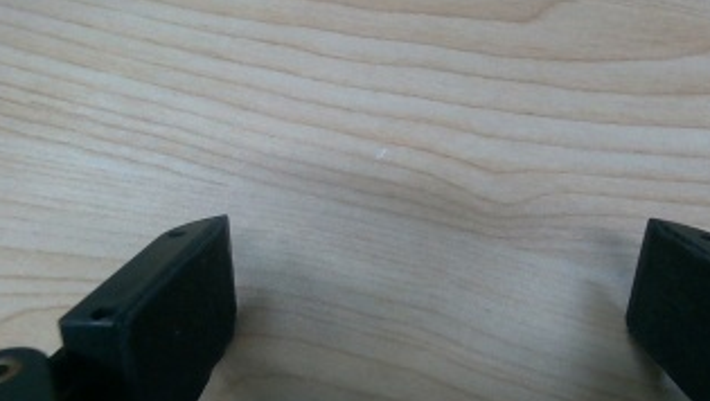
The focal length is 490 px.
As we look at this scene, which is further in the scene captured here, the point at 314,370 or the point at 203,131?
the point at 203,131

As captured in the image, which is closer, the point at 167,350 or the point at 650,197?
the point at 167,350

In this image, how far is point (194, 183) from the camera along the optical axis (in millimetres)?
121

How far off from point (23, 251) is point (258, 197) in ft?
0.18

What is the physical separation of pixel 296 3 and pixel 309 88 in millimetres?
35

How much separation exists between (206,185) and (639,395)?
10.5 cm

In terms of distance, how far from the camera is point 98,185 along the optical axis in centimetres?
12.2

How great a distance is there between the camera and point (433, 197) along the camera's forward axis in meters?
0.12

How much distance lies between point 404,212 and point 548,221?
33mm

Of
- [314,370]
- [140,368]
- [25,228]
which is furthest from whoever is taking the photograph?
[25,228]

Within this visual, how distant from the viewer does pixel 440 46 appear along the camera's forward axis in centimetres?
13.8

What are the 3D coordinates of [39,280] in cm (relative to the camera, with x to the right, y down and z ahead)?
(-7.0, 1.8, 11.1)

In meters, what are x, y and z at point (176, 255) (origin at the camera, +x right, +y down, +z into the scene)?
(-0.026, 0.008, 0.074)

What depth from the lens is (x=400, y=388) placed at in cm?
9.5

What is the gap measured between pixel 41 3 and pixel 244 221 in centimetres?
10.3

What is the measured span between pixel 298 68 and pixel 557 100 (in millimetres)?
70

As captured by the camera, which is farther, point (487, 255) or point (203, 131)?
point (203, 131)

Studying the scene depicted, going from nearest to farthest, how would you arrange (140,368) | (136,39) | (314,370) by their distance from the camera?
(140,368)
(314,370)
(136,39)

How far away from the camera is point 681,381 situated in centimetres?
7.3

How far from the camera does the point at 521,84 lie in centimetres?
13.0

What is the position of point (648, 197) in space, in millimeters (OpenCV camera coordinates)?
(69, -1, 111)

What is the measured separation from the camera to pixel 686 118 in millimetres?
122

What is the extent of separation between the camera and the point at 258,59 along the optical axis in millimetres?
140
